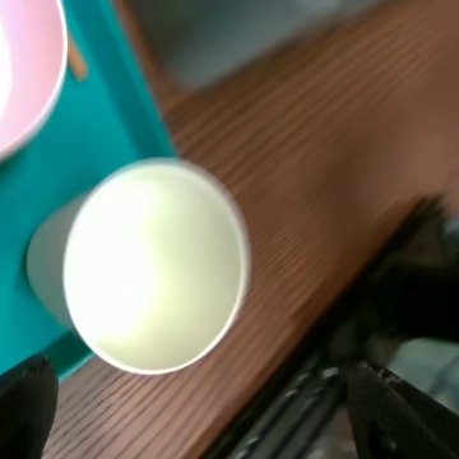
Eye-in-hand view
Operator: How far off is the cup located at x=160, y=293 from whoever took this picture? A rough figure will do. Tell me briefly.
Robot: The camera is 20 cm from the cup located at x=160, y=293.
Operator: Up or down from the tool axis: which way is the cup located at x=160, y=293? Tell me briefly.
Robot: It's down.
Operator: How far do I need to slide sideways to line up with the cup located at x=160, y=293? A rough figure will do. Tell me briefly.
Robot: 2 cm to the left, more or less.
